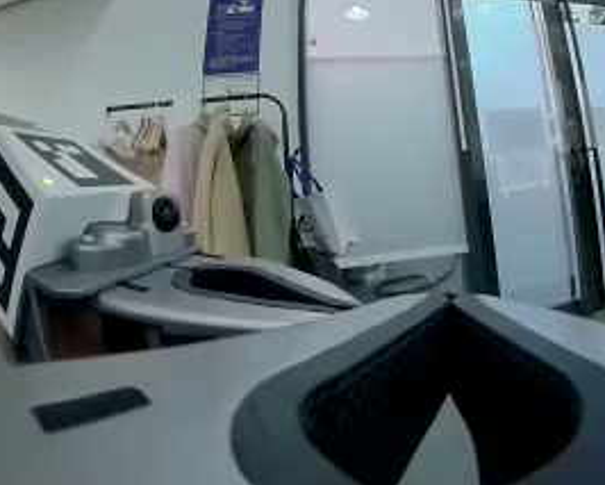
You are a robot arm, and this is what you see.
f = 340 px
1. I want to know how far point (235, 201) is from the camera.
A. 0.4 meters B. 0.7 meters C. 1.3 meters
C. 1.3 meters
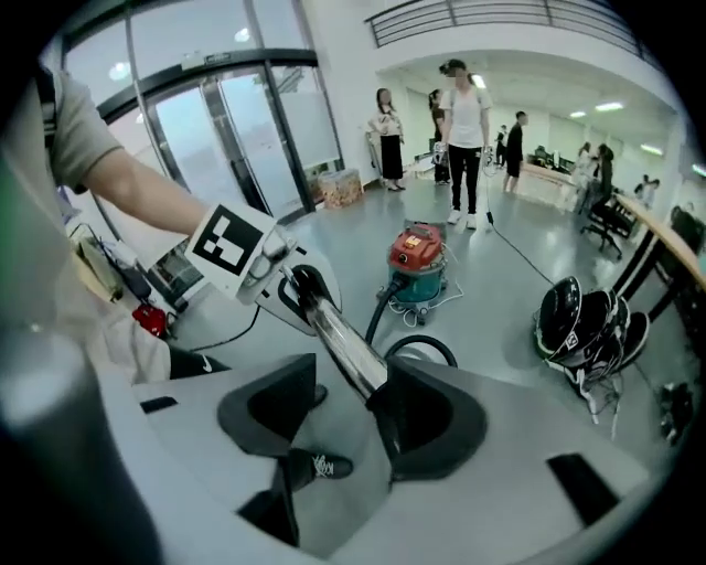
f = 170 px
2. I want to know how far point (417, 291) is from the camera.
A. 0.6 meters B. 2.0 meters C. 1.3 meters D. 0.9 meters
D. 0.9 meters
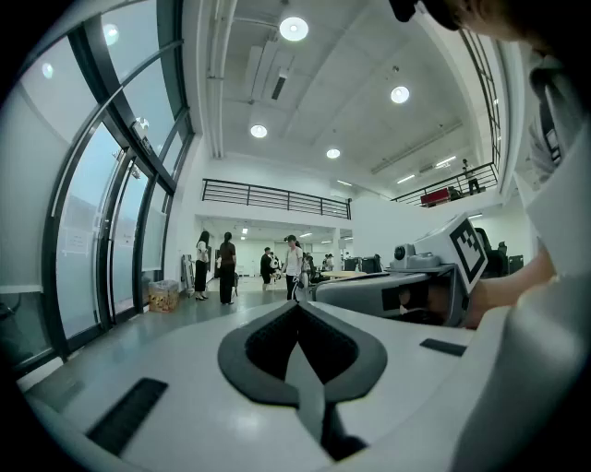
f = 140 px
3. I want to know how far point (181, 261) is from the camera.
A. 0.8 meters B. 1.9 meters C. 3.0 meters D. 1.3 meters
C. 3.0 meters
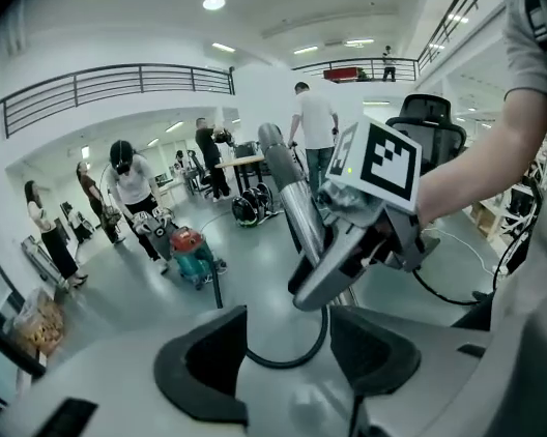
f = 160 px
4. I want to know how far point (412, 144) is from the camera. Roughly is fine.
0.1 meters
